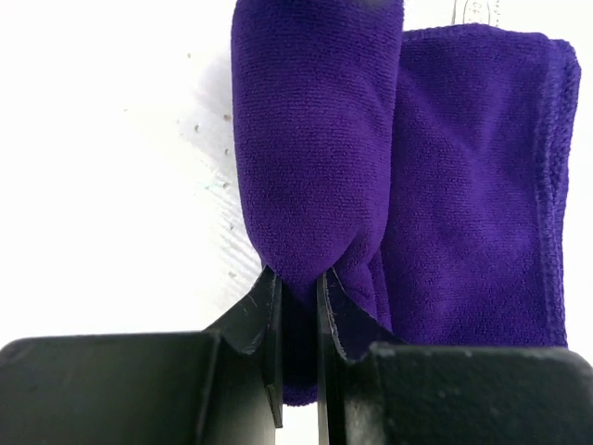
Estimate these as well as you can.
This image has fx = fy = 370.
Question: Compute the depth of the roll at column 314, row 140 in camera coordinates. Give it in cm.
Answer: About 12 cm

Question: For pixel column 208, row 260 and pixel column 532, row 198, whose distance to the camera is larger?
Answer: Pixel column 208, row 260

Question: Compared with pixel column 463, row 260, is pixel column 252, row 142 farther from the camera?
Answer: No

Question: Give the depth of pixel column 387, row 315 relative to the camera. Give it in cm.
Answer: About 15 cm

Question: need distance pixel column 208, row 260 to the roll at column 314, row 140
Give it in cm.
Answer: About 9 cm

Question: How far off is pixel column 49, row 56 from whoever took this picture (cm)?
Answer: About 17 cm

